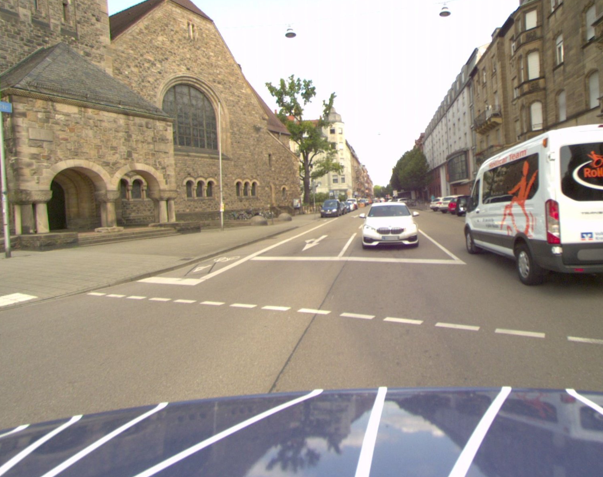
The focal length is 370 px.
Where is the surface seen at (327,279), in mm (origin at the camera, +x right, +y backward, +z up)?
(662, -8318, -887)

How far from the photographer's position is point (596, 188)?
3638mm

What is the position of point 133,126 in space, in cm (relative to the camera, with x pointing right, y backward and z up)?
(-853, -2143, 601)

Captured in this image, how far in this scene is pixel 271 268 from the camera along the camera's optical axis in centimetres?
1050

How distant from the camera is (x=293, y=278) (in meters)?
8.86

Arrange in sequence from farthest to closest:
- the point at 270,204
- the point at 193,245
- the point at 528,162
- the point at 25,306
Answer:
1. the point at 270,204
2. the point at 193,245
3. the point at 25,306
4. the point at 528,162

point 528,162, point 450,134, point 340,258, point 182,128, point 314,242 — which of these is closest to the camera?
point 528,162

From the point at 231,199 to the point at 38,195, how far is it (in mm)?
18367

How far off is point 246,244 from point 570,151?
14.2 metres

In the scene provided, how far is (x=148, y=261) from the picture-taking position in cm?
1338

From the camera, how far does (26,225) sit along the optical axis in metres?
18.4

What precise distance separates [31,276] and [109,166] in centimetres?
956

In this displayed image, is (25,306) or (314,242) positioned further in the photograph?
(314,242)

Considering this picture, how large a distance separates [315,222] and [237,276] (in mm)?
21506

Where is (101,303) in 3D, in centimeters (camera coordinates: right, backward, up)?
(-385, -870, -126)

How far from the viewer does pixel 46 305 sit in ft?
30.0

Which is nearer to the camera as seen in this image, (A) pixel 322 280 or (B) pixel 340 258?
(A) pixel 322 280

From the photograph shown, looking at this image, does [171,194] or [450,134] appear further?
[450,134]

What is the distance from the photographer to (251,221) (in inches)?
1289

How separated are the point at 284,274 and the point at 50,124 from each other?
49.3ft

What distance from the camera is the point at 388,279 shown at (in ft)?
25.0

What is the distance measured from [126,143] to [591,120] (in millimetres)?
24882

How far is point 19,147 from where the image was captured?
17961mm
